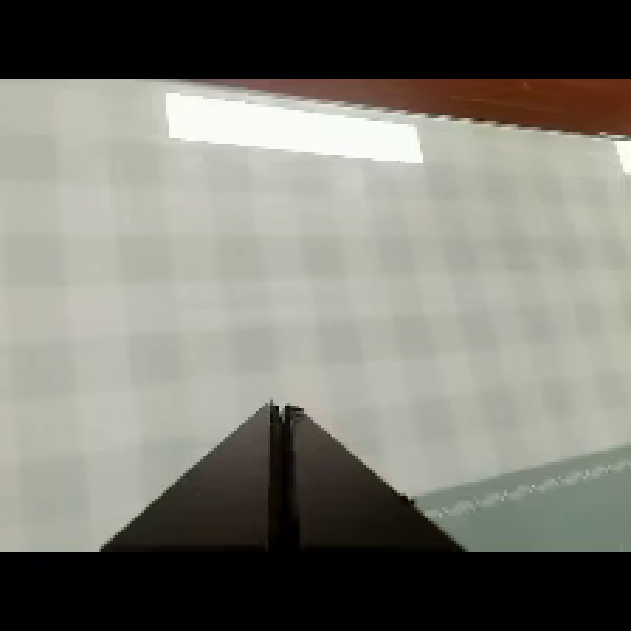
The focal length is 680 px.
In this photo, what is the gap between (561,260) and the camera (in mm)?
694

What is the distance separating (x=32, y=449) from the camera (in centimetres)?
42.7

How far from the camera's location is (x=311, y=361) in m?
0.53

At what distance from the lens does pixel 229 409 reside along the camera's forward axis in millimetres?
492

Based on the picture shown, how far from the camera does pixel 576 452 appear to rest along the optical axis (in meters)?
0.63

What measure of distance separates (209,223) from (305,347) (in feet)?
0.40

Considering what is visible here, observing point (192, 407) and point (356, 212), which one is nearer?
point (192, 407)

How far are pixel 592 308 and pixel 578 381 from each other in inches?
3.45

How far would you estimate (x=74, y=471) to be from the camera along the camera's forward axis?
43.4 centimetres

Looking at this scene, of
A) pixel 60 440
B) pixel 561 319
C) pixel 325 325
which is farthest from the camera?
pixel 561 319

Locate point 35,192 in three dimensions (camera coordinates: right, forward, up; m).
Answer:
(-0.181, 0.472, 0.093)

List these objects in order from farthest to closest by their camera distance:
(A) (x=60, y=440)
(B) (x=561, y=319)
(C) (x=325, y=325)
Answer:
(B) (x=561, y=319)
(C) (x=325, y=325)
(A) (x=60, y=440)

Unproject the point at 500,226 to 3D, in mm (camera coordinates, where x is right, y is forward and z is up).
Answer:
(203, 667, 98)

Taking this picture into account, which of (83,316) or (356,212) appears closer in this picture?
(83,316)

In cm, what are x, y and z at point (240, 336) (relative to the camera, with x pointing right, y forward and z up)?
(-4.0, 51.2, -0.8)

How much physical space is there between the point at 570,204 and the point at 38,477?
59.2 centimetres

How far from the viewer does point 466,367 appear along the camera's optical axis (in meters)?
0.60

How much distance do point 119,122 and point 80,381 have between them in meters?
0.20

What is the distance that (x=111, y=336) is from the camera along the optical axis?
468 millimetres

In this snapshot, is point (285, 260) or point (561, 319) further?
point (561, 319)

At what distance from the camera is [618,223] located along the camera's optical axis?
0.75 m

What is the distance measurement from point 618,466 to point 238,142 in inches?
18.33

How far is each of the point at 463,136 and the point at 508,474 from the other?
0.33m
